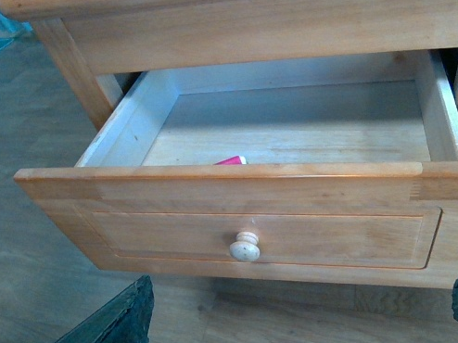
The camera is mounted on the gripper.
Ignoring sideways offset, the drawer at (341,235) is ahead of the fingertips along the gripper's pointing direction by 15.9 cm.
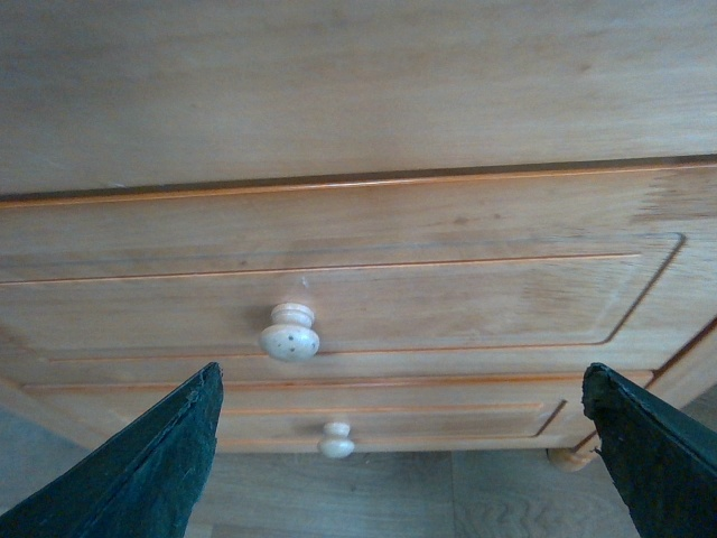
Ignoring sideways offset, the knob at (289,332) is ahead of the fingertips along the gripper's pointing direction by 6.3 cm.
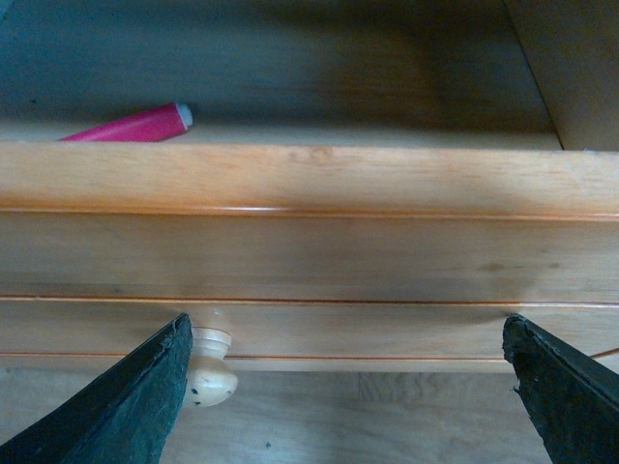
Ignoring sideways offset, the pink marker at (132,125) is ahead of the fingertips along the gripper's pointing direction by 12.2 cm.
